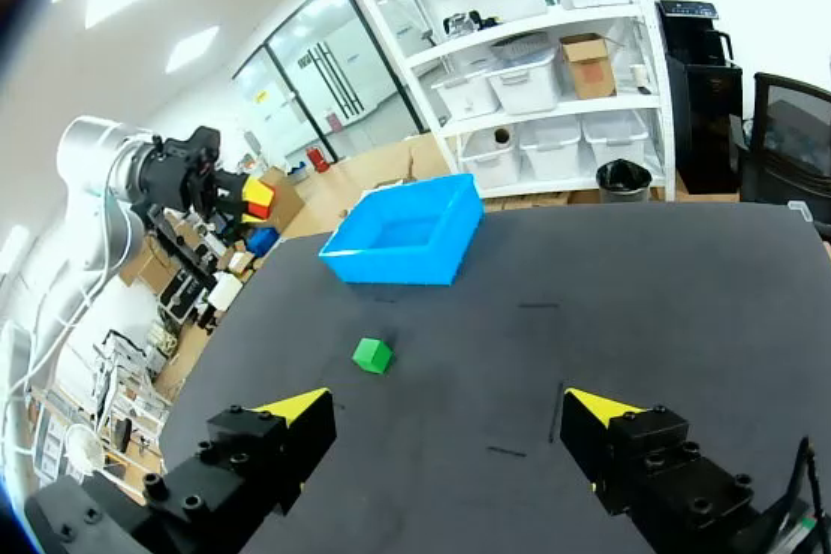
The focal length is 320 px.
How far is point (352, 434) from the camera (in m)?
0.313
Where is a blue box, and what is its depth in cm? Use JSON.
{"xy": [406, 234], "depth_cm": 54.5}
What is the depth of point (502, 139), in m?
1.377
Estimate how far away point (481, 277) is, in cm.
40.4
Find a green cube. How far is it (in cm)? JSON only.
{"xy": [372, 355], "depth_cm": 34.7}
